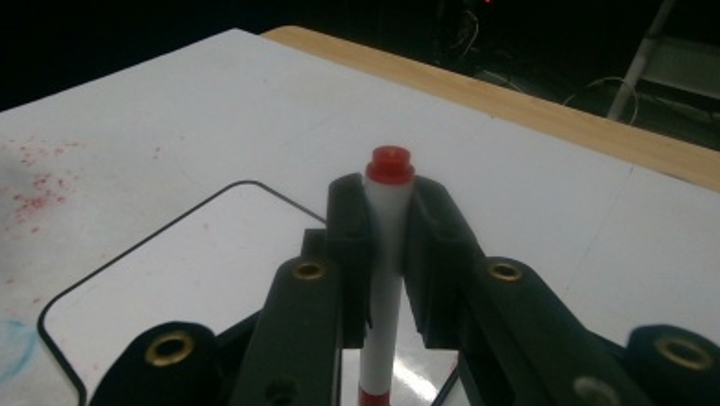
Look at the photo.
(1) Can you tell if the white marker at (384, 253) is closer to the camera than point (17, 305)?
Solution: yes
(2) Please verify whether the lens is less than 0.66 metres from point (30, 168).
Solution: yes
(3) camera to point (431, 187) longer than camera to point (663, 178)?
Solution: no
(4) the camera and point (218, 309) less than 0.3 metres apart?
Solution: yes
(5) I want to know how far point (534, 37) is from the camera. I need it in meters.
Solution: Maybe 1.644 metres.
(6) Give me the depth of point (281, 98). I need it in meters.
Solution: The depth is 0.412 metres.
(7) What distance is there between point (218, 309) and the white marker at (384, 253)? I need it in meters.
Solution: 0.161 metres or so.
